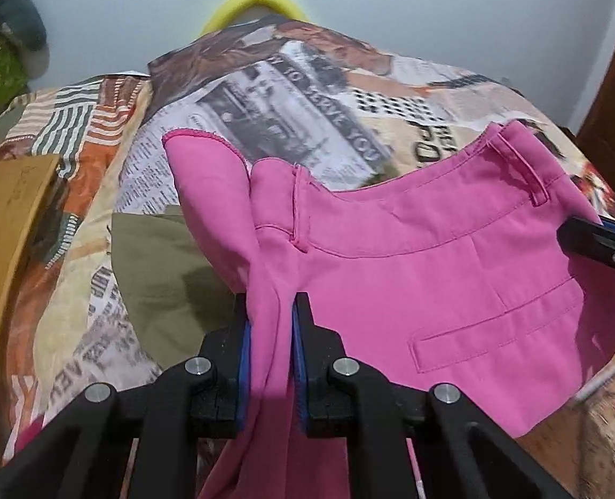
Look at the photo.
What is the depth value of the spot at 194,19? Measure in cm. 93.0 cm.
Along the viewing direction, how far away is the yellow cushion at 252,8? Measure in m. 0.931 m.
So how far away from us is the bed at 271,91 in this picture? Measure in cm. 37.4 cm.
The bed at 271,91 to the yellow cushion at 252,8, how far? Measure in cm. 87.4 cm.
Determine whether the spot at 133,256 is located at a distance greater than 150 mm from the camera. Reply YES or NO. YES.
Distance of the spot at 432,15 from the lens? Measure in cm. 105.2 cm.
